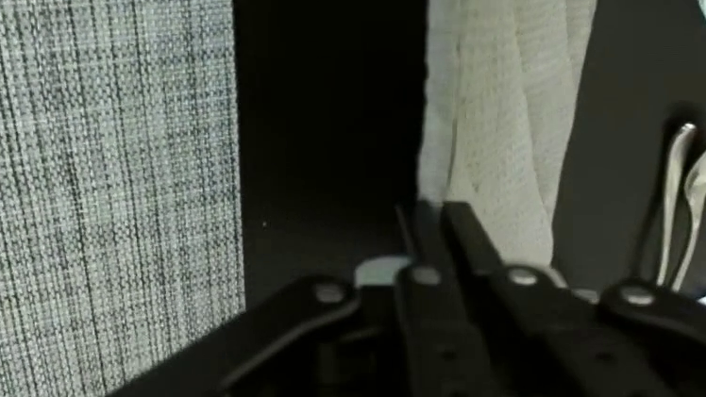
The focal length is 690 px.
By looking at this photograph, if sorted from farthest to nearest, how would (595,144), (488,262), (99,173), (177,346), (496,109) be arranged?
1. (595,144)
2. (177,346)
3. (99,173)
4. (496,109)
5. (488,262)

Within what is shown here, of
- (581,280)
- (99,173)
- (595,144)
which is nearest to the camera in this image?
(99,173)

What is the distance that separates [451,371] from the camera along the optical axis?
9.5 centimetres

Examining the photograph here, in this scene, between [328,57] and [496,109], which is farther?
[328,57]

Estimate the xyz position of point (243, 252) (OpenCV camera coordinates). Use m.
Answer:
(-0.048, 0.024, 0.302)

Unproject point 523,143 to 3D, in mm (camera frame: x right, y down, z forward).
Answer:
(42, -14, 175)

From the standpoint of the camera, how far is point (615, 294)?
12.6 cm

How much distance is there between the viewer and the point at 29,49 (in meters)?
0.229

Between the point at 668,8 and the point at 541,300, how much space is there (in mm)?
282

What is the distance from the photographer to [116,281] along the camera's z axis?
280 millimetres

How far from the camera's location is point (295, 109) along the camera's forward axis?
0.284 meters

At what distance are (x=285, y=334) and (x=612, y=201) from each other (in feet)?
1.071

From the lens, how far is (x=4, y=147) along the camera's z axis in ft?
0.783

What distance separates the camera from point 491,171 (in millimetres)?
173

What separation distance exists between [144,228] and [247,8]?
9.7 centimetres

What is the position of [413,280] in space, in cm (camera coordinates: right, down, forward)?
(1.1, 1.5, 12.8)

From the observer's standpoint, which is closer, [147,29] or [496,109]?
[496,109]

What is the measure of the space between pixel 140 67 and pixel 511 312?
0.589 feet

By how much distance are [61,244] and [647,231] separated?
326 mm

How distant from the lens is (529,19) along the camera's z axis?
162mm

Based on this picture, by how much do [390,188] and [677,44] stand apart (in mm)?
171

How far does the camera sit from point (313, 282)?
4.78 inches
